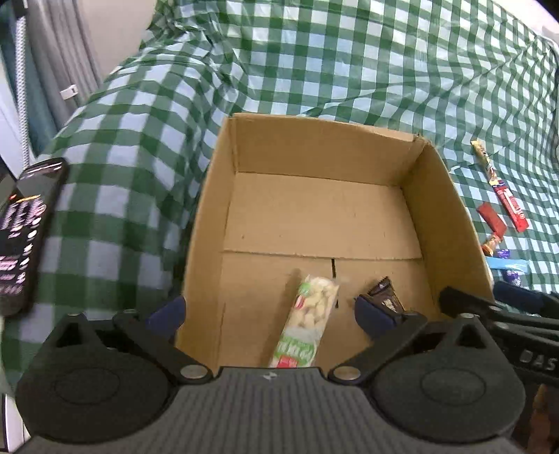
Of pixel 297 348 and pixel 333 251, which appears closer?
pixel 297 348

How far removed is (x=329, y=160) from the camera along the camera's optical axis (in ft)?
1.13

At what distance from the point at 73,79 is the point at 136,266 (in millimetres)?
723

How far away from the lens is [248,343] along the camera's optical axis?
247 millimetres

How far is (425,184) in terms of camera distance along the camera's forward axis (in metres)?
0.31

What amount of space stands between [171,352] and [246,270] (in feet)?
0.74

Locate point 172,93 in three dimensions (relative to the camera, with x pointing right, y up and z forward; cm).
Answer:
(-14.1, 19.8, 31.3)

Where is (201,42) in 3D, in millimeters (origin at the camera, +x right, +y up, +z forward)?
(-139, 378, 402)

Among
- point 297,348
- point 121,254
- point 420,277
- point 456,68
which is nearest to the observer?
point 121,254

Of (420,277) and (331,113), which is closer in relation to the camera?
(420,277)

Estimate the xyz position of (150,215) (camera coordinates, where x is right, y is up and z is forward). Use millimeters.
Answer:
(-120, 16, 238)

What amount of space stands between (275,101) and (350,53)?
0.20 metres

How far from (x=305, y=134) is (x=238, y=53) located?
30.4 cm

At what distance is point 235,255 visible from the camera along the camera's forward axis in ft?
0.99

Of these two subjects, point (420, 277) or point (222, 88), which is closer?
point (420, 277)

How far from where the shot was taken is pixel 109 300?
0.18m

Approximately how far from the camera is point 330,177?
37.1 cm

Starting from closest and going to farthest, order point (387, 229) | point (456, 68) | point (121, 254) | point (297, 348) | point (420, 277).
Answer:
point (121, 254) → point (297, 348) → point (420, 277) → point (387, 229) → point (456, 68)

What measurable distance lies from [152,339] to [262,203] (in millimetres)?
281

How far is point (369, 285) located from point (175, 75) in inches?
16.09

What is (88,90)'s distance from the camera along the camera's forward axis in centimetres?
58.2

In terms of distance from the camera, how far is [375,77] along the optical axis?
45.2 centimetres

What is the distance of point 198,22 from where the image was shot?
39.6 centimetres
